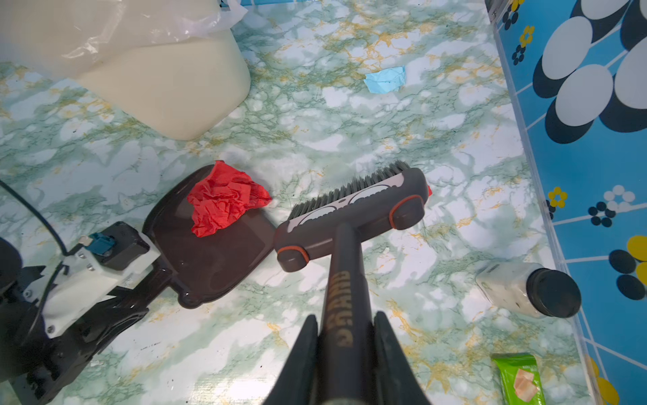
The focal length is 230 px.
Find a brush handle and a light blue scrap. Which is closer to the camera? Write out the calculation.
Brush handle: pixel (347, 350), depth ≈ 6.9 cm
Light blue scrap: pixel (382, 82), depth ≈ 39.3 cm
Comparison: 6.9 < 39.3
Answer: brush handle
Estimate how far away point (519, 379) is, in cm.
27.9
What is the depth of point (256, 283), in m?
0.332
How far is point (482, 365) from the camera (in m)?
0.297
